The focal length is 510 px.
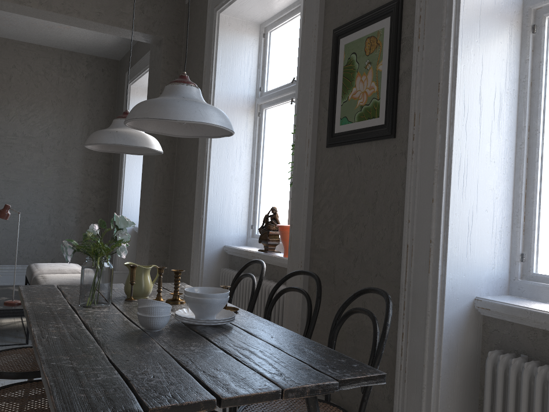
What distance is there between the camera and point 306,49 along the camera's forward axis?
2850mm

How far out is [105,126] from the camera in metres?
7.55

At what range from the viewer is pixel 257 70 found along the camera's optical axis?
170 inches

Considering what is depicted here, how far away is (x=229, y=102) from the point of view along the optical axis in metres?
4.19

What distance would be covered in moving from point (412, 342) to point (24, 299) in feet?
5.61

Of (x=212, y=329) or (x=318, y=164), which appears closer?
(x=212, y=329)

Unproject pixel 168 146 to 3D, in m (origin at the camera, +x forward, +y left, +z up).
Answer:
(4.89, 1.00, 0.56)

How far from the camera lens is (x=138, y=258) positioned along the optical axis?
5.15 m

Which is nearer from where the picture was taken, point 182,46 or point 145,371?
point 145,371

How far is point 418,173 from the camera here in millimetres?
2020

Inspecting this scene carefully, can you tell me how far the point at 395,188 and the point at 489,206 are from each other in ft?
1.25

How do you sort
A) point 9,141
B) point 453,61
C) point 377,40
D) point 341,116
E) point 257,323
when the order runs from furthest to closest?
point 9,141 > point 341,116 > point 377,40 > point 257,323 > point 453,61

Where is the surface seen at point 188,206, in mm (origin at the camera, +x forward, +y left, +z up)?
(4524, 752, 0)

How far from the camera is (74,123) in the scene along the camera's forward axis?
736 cm

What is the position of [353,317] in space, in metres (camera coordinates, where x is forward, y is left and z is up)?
(2.38, -0.37, -0.52)

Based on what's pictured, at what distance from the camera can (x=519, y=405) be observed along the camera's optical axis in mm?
1770

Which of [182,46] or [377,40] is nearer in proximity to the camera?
[377,40]

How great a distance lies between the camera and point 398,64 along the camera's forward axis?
2198mm

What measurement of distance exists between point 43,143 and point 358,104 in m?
5.95

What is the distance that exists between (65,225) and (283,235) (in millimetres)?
4999

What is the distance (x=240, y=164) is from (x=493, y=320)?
267cm

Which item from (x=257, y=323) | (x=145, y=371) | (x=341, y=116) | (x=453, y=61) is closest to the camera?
(x=145, y=371)

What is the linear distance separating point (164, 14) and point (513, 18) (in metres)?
3.59
